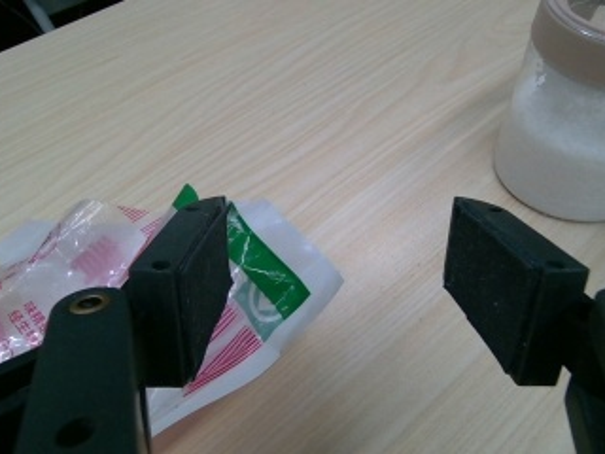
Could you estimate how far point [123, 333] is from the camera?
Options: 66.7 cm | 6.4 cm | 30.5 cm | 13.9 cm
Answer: 6.4 cm
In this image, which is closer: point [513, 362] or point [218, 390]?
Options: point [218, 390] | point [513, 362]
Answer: point [513, 362]
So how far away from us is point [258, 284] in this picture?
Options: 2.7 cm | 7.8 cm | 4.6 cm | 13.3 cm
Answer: 13.3 cm
